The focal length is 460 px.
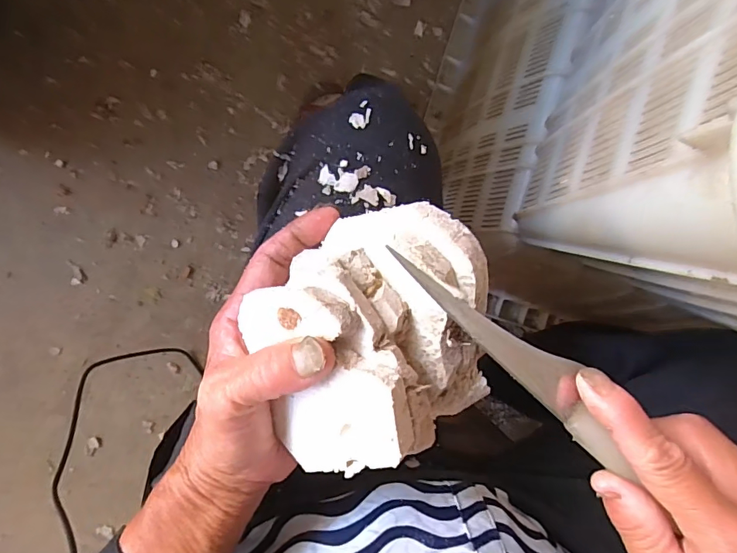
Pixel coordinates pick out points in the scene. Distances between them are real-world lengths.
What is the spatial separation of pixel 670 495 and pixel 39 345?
72.1 cm

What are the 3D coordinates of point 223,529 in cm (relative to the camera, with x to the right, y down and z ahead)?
(-7.1, 12.4, 23.0)

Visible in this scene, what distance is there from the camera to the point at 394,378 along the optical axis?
19.1 centimetres

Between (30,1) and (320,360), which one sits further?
(30,1)

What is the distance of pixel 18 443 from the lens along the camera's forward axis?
629 mm

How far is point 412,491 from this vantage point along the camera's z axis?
29.7cm

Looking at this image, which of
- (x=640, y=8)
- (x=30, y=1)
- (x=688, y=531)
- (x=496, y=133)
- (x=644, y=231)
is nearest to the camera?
(x=688, y=531)

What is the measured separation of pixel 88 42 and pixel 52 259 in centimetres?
29.3

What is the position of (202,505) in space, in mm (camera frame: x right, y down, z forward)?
(-81, 111, 226)

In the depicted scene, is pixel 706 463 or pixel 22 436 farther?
pixel 22 436

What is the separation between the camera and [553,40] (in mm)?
462

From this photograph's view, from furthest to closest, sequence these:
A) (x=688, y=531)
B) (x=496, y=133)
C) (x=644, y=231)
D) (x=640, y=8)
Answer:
(x=496, y=133) → (x=640, y=8) → (x=644, y=231) → (x=688, y=531)

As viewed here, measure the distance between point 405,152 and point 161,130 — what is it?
50.6 cm

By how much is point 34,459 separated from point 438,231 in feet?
2.277

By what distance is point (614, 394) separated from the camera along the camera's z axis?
0.654 ft

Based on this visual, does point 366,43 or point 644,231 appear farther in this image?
point 366,43

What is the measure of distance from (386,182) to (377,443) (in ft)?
0.459

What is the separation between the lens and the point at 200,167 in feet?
2.151

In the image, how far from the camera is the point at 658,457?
186 mm

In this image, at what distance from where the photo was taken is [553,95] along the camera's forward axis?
1.453 ft

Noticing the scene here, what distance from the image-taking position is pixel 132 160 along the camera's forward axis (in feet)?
2.104

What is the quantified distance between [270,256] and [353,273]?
2.17 inches

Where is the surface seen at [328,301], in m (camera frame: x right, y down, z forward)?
(-0.016, 0.010, 0.193)
